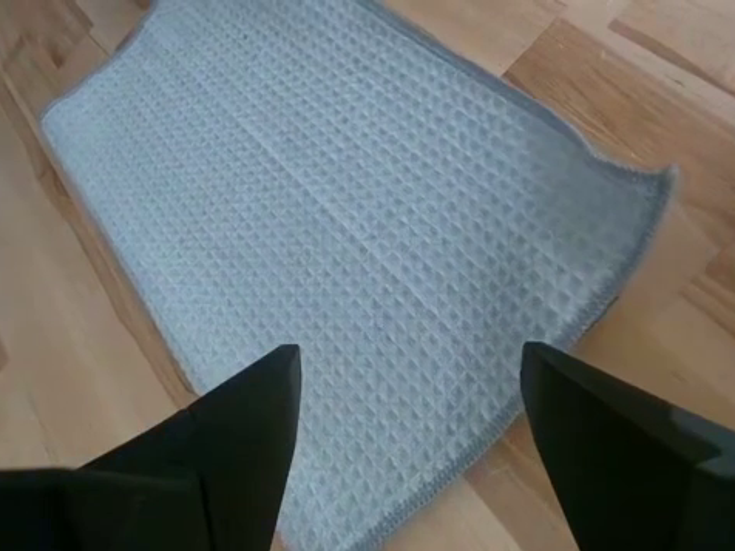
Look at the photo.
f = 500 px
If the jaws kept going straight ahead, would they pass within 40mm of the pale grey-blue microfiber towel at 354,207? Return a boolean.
True

